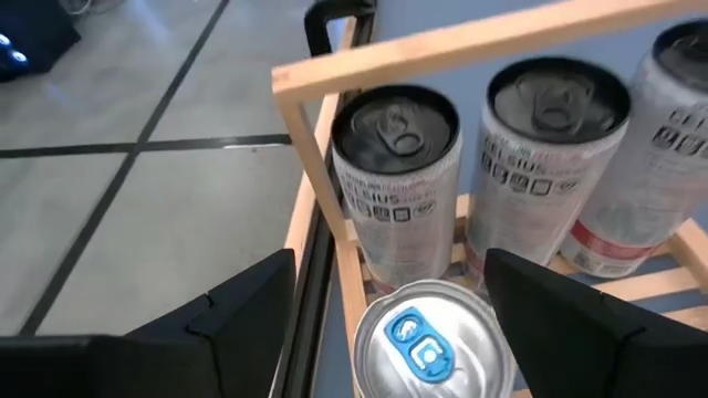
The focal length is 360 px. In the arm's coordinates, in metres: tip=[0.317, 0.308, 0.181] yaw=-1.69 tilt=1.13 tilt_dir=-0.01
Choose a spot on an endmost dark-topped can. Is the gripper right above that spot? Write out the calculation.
Endmost dark-topped can: at (394, 176)
Going straight down, the gripper lands at: (400, 297)
Error right in the image ≈ 0.004 m
Error up in the image ≈ 0.044 m
Image right, in the arm's axes = (cos(yaw), sin(yaw)) = (cos(-1.69), sin(-1.69)) = (-0.119, -0.993)
Image up, in the arm's axes = (-sin(yaw), cos(yaw)) = (0.993, -0.119)
Move = error right × image right + error up × image up = 0.004 × (-0.119, -0.993) + 0.044 × (0.993, -0.119) = (0.043, -0.009) m
Target = tip + move = (0.317, 0.308) + (0.043, -0.009) = (0.360, 0.299) m
Distance to move = √(0.043² + (-0.009)²) = 0.044 m
Lined up (within 0.02 m)? 0.044 ≥ 0.02, so no
